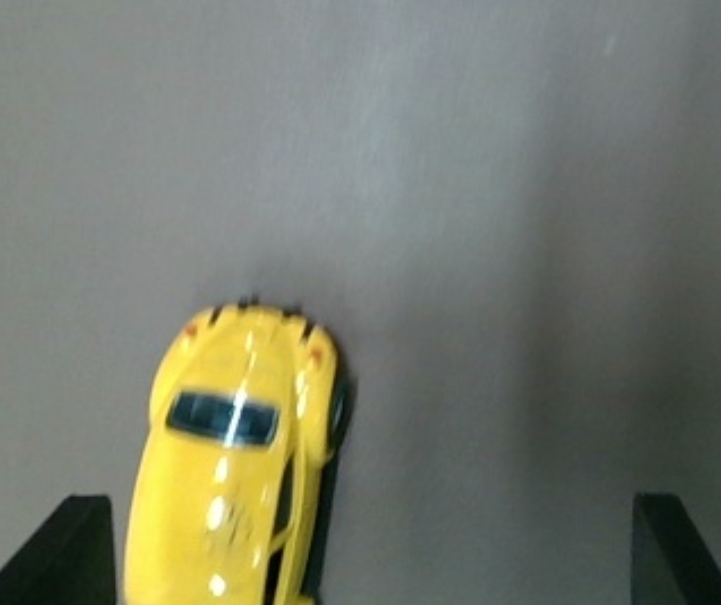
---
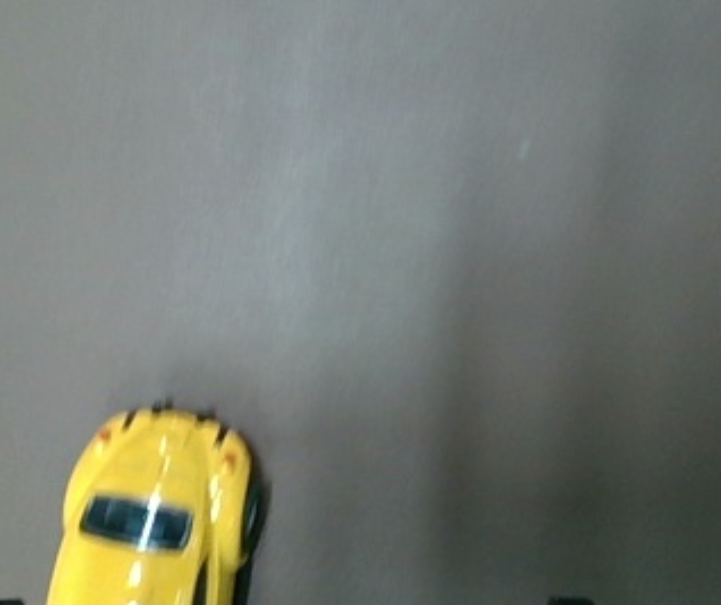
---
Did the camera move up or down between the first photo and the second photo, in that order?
up
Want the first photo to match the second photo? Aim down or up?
up
